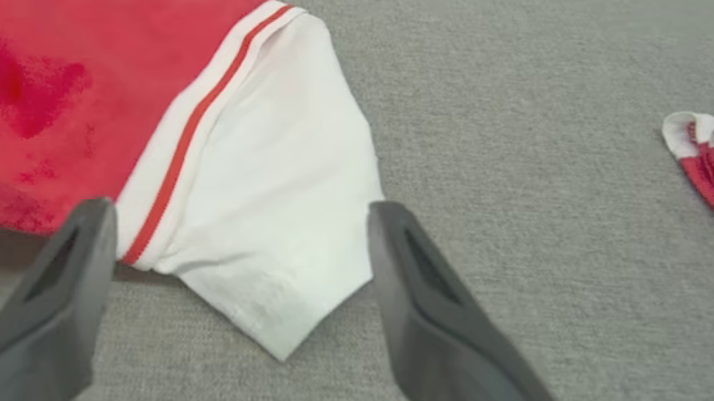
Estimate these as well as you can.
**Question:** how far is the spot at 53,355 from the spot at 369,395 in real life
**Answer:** The distance separating the spot at 369,395 and the spot at 53,355 is roughly 3.9 inches.

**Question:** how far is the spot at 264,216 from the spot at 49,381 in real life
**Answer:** The distance separating the spot at 49,381 and the spot at 264,216 is roughly 4.1 inches.

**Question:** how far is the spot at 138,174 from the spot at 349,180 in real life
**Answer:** The distance separating the spot at 349,180 and the spot at 138,174 is roughly 2.5 inches.

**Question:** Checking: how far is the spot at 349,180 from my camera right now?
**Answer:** The depth of the spot at 349,180 is 7.5 inches.

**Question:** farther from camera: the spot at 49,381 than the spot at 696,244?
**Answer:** No.

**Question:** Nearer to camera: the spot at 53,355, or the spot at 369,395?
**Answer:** Comparing how far the spot at 53,355 and the spot at 369,395 are from the camera, the nearer is the spot at 53,355.

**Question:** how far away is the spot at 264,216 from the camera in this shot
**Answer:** Along the camera's viewing axis, the spot at 264,216 is 6.9 inches out.

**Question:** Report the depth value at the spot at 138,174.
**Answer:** The spot at 138,174 lies at roughly 7.0 inches from the camera.

